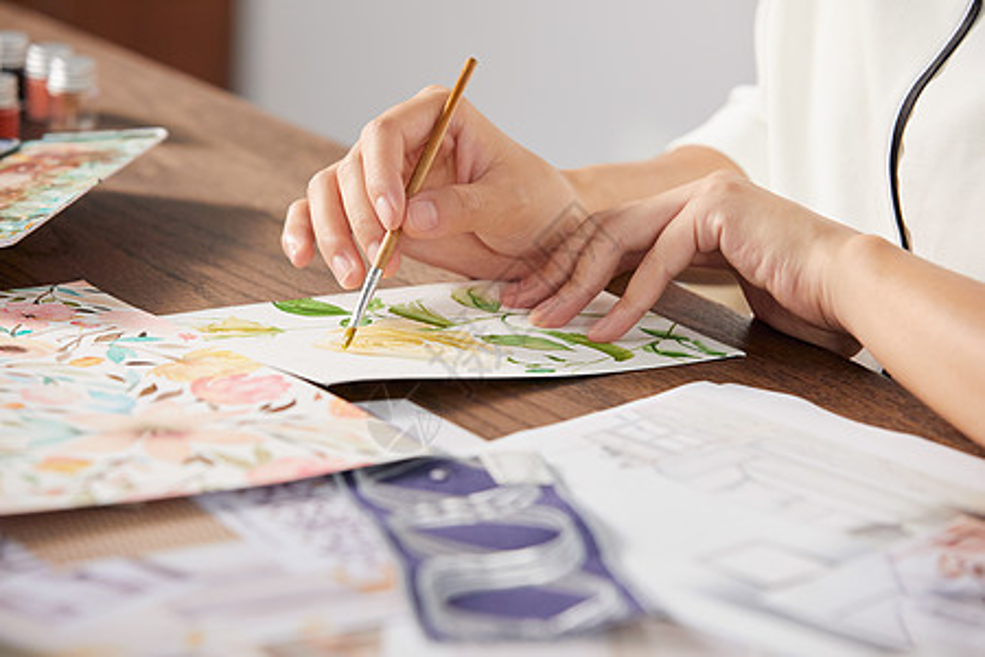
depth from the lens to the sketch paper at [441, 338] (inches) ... 31.9
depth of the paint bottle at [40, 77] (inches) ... 46.4
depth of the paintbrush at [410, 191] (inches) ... 33.3
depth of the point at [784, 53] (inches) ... 44.1
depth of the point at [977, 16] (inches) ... 37.1
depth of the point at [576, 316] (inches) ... 33.9
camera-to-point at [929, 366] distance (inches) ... 30.0
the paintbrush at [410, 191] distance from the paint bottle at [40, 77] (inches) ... 17.3
